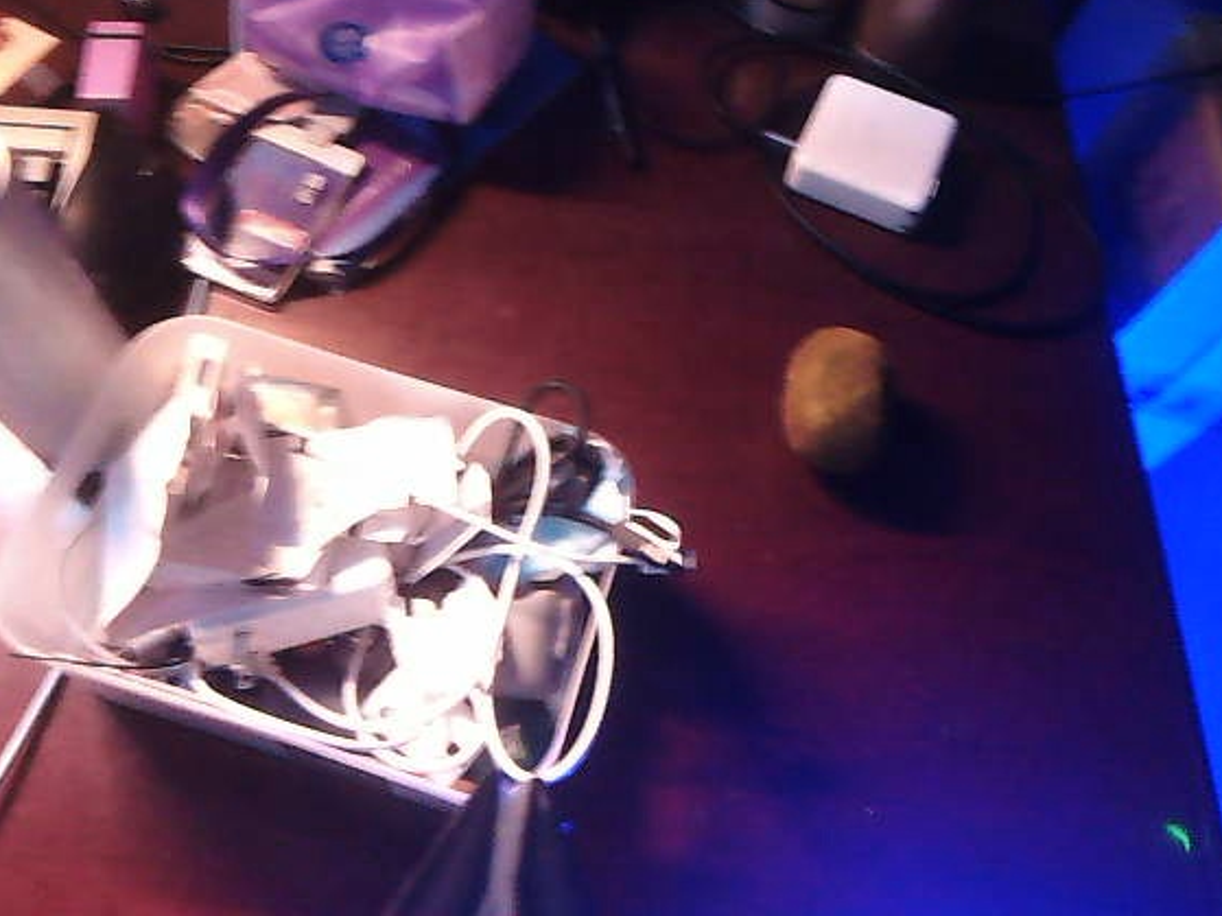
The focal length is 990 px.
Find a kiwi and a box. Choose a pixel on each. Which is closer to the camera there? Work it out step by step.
Kiwi: pixel (836, 398), depth: about 46.7 cm
Box: pixel (53, 523), depth: about 39.8 cm
Comparison: 39.8 < 46.7
Closer: box
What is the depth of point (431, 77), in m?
0.536
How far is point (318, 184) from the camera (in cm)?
55.7
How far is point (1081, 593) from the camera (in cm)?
49.1
